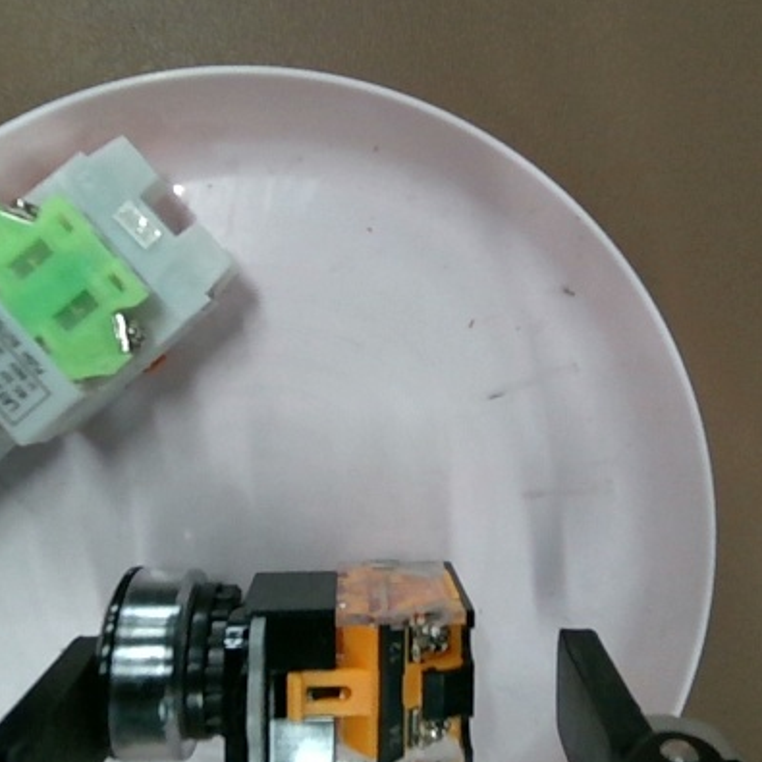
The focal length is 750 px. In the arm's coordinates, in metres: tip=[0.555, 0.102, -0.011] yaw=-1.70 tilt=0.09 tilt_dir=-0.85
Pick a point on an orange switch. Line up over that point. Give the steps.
Orange switch: pixel (346, 674)
Where the gripper would land: (340, 649)
Gap right in the picture ≈ 0.001 m
Gap up in the picture ≈ 0.009 m, after correcting for the viewing angle (in raw pixels, the point is below the landing spot)
Picture right, in the arm's axes = (cos(yaw), sin(yaw)) = (cos(-1.70), sin(-1.70)) = (-0.129, -0.992)
Picture up, in the arm's axes = (-sin(yaw), cos(yaw)) = (0.992, -0.129)
Move = gap right × picture right + gap up × picture up = 0.001 × (-0.129, -0.992) + 0.009 × (0.992, -0.129) = (0.009, -0.002) m
Target = tip + move = (0.555, 0.102) + (0.009, -0.002) = (0.564, 0.100) m
Distance to move = √(0.009² + (-0.002)²) = 0.009 m
Lined up before moving (within 0.02 m)? 0.009 < 0.02, so yes
